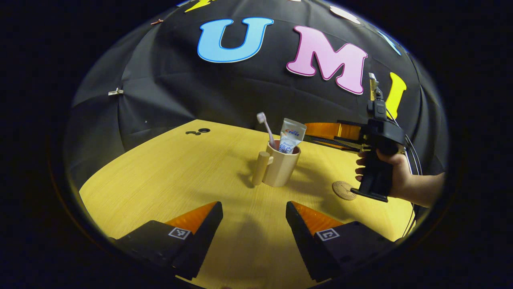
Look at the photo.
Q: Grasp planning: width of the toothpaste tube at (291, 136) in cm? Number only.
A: 4.5
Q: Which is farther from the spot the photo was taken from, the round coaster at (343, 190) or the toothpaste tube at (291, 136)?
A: round coaster
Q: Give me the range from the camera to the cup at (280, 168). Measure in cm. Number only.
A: 25.8
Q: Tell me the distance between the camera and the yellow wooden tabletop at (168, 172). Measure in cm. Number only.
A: 25.4
